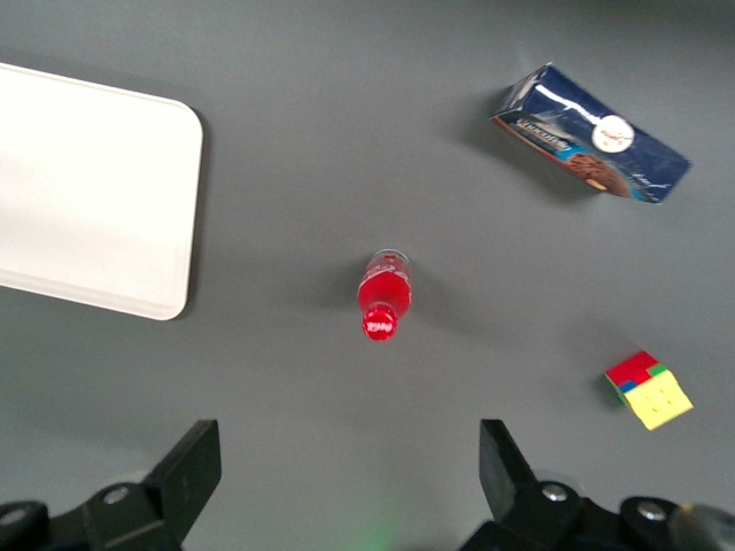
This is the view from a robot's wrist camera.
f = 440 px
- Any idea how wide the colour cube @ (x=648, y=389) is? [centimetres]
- Around 6.1 centimetres
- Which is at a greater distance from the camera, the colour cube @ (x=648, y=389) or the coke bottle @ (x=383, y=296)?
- The colour cube
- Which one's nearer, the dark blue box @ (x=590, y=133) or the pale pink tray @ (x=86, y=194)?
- The dark blue box
